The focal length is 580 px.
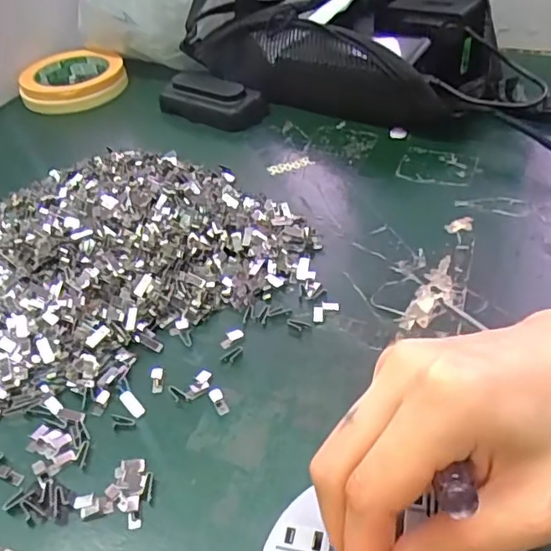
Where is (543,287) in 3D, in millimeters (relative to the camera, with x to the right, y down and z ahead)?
(158, 7, 340)

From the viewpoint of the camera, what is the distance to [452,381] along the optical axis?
0.171 m

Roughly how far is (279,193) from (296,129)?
0.103 m

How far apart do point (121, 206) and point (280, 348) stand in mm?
162

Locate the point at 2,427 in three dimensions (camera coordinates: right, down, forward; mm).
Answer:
(-143, 79, 301)

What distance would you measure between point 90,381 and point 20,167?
0.393 m

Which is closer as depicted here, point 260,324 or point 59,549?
point 59,549

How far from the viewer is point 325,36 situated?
0.491 metres

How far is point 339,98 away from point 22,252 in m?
0.285

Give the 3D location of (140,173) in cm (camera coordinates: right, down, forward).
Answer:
(-10.4, -7.8, 44.2)

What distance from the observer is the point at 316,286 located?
0.354 meters

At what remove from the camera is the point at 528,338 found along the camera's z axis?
0.208 metres

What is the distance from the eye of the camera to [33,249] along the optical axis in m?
0.379

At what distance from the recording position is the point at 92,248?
37.3 cm

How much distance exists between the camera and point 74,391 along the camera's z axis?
12.25 inches

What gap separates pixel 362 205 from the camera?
41.7 cm

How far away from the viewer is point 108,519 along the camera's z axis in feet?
0.851

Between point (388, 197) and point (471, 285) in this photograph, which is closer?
point (471, 285)

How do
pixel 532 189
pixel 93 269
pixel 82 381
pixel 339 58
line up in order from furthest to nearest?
pixel 339 58, pixel 532 189, pixel 93 269, pixel 82 381

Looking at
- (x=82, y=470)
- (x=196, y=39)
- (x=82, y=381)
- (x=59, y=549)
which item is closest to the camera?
(x=59, y=549)

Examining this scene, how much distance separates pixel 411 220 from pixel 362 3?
0.261m

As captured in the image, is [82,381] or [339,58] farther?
[339,58]

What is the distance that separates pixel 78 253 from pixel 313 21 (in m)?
0.300
